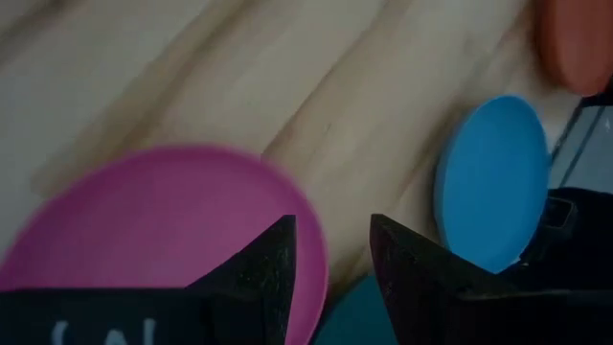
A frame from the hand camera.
The spot at 147,264 is at a depth of 0.20 m.
Comparing how far the spot at 529,90 and the spot at 369,191 are from the camera, the nearer is the spot at 369,191.
The spot at 374,291 sits 0.28 m from the camera.
Comparing the spot at 357,134 and the spot at 38,258, the smaller distance from the camera belongs to the spot at 38,258.
From the viewpoint of this photo, the spot at 138,102 is 0.19 m away.
